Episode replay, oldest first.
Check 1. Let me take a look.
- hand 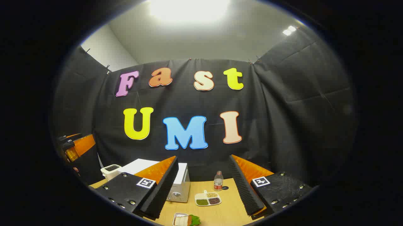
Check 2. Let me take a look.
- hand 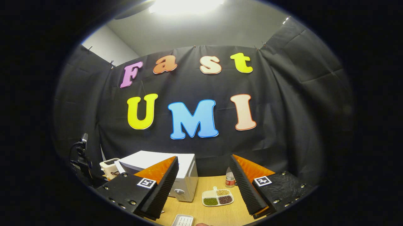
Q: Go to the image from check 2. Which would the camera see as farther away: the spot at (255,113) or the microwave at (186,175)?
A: The spot at (255,113).
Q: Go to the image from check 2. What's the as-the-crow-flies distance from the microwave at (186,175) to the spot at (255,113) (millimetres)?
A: 653 mm.
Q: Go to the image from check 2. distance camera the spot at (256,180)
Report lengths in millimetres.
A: 63 mm.
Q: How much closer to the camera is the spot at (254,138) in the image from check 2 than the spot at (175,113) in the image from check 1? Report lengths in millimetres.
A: 129 mm.
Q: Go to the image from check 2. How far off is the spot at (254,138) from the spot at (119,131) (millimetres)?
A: 1123 mm.
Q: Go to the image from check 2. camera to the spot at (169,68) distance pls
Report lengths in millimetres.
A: 754 mm.
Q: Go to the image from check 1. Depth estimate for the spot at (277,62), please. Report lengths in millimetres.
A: 589 mm.
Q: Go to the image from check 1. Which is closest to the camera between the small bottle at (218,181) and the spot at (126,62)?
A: The small bottle at (218,181).
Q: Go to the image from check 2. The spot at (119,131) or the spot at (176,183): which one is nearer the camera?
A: The spot at (176,183).
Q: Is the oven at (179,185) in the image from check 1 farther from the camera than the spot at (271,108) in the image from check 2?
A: No.
